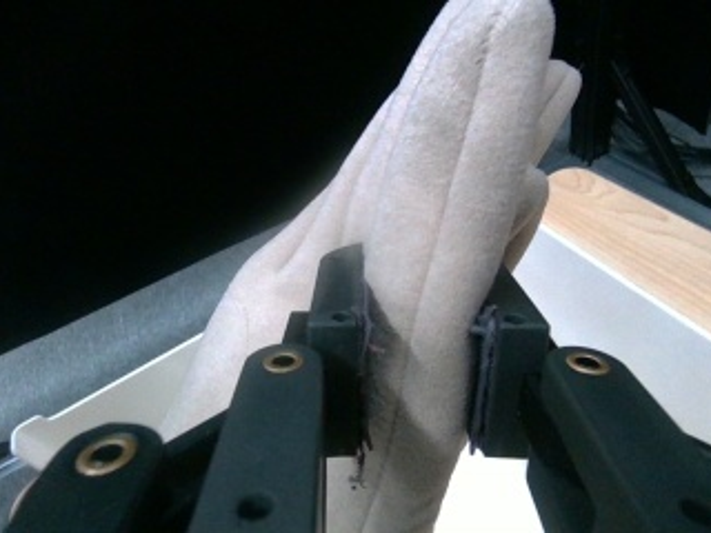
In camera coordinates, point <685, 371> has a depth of 20.6 cm.
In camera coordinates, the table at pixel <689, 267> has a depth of 37.7 cm.
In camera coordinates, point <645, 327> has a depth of 21.3 cm.
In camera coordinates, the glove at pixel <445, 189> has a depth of 8.4 cm.
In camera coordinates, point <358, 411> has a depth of 8.1 cm.
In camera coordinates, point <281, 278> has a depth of 15.5 cm.
